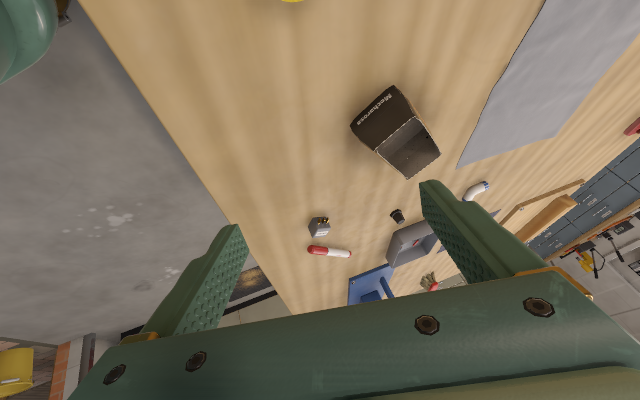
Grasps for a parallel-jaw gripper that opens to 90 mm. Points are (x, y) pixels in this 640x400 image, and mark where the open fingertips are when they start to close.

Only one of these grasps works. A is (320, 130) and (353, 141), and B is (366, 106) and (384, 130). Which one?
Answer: B

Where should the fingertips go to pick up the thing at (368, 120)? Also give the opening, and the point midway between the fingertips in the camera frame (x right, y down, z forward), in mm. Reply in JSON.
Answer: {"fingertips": [[350, 138], [411, 91]], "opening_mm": 81, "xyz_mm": [67, -94, 305]}

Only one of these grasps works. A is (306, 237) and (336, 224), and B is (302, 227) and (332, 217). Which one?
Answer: B

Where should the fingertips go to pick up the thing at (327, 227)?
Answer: [[305, 223], [330, 221]]

